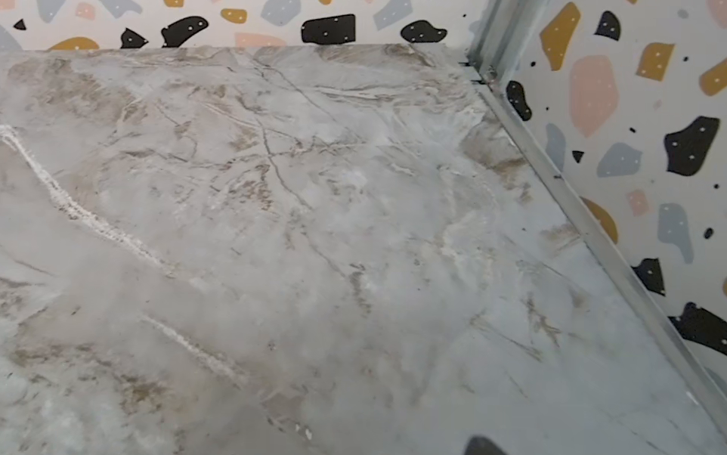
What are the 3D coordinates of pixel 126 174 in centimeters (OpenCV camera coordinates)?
(-17.0, -3.5, 33.8)

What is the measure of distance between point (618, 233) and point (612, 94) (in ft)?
0.342

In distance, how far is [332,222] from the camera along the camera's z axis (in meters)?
0.358

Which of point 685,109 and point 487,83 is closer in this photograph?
point 685,109

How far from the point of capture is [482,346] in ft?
1.077

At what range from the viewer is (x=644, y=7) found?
44.6 centimetres

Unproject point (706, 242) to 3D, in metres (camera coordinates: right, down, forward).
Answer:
(0.216, 0.005, 0.425)

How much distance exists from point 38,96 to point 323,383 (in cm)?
31.4

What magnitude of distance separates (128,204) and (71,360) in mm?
110

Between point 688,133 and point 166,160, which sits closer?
point 166,160

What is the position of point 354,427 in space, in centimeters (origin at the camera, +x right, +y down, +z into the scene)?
(-0.8, 9.4, 27.7)

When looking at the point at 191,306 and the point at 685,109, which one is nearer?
the point at 191,306

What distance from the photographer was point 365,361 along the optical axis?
0.301m

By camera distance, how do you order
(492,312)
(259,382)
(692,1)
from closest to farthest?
(259,382)
(492,312)
(692,1)

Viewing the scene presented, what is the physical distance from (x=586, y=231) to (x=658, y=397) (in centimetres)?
11.0

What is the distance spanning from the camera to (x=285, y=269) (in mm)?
324

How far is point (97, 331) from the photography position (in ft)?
0.863

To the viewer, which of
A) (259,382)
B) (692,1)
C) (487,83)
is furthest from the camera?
(487,83)

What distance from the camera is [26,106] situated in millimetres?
354

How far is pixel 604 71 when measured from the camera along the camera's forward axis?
1.579 feet

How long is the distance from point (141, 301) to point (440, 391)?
0.170 m

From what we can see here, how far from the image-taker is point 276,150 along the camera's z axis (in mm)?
390

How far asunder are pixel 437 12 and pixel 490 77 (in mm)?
86
